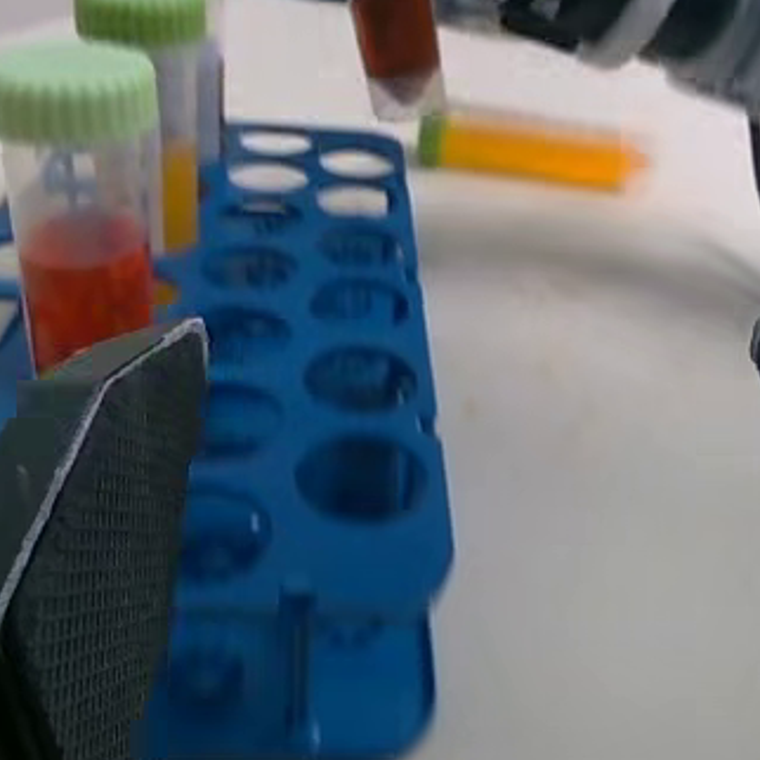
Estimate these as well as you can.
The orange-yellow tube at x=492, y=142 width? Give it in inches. 1.2
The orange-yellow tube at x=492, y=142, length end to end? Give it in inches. 4.3
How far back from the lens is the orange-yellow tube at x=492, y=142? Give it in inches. 18.0
